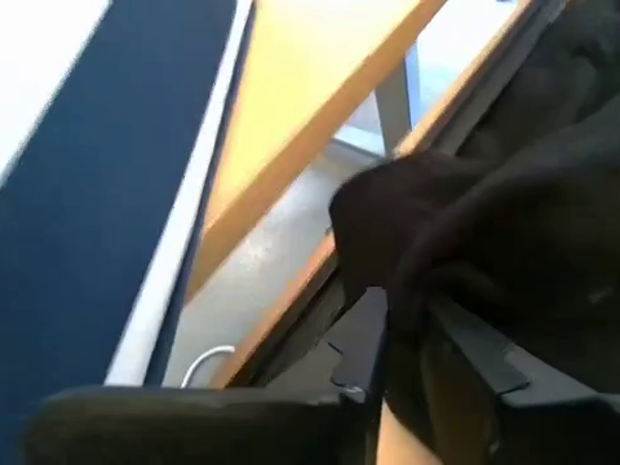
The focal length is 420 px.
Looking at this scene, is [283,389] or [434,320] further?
[434,320]

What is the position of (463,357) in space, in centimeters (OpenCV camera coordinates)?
(2.6, 2.1, 6.7)

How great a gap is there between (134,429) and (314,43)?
0.25 m

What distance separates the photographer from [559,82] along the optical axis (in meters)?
0.21

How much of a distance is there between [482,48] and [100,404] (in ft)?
0.84

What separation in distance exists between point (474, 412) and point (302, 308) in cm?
11.6

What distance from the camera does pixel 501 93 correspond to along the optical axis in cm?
21.6

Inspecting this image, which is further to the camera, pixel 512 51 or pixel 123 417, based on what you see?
pixel 512 51

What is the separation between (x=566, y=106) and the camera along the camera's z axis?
199 millimetres

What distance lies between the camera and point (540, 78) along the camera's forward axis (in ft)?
0.71

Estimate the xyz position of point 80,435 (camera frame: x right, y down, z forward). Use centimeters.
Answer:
(-2.0, 1.8, 3.8)

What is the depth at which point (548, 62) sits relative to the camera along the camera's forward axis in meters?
0.22

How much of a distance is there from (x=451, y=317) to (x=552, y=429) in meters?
0.04

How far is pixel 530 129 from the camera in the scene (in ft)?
0.66

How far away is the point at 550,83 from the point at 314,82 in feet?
0.42

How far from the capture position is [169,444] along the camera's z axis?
37 mm

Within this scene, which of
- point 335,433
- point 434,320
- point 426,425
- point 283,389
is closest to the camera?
point 335,433

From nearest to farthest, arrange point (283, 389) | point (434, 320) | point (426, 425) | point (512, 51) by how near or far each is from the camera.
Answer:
point (283, 389), point (434, 320), point (426, 425), point (512, 51)

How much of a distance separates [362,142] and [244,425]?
0.20m

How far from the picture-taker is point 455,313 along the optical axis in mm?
85

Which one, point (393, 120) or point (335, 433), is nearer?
point (335, 433)

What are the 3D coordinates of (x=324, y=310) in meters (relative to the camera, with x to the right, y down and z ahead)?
(0.007, 0.032, 0.173)

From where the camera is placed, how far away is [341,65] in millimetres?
236
